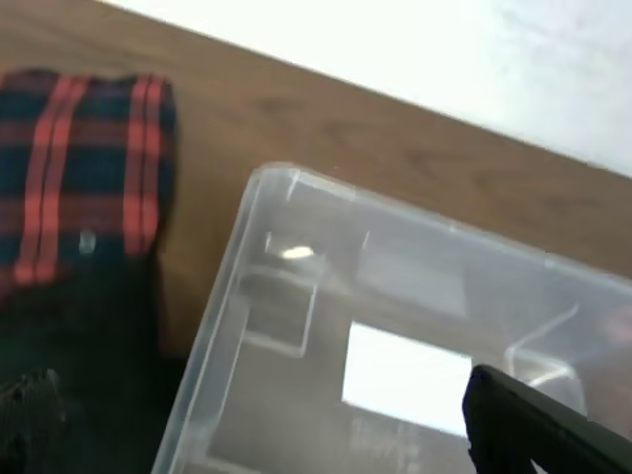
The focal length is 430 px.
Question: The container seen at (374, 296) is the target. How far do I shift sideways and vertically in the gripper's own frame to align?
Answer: 11.5 cm to the right, 15.4 cm down

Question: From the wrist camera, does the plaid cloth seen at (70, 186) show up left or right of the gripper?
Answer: left

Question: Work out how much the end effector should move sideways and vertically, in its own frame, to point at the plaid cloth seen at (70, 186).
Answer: 14.5 cm to the left, 4.0 cm down

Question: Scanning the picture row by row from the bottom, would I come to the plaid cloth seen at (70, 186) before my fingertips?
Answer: no

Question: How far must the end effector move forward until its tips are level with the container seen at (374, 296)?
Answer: 26.6 cm

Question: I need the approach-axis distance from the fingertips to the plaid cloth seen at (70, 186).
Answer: 25.1 cm

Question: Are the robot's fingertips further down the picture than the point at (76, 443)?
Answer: no

